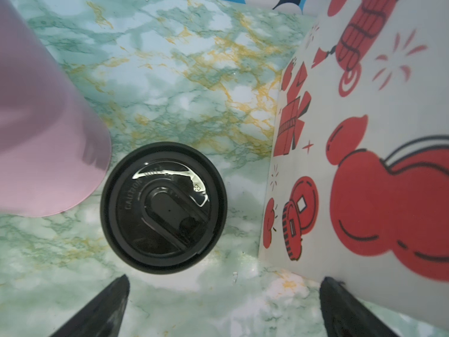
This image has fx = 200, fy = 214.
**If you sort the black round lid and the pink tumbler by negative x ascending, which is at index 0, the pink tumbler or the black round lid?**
the black round lid

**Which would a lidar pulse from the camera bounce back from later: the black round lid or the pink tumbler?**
the black round lid

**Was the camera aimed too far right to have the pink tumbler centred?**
yes

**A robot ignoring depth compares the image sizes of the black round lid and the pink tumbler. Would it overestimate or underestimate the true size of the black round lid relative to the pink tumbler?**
underestimate

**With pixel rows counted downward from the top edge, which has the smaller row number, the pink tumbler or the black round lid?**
the pink tumbler

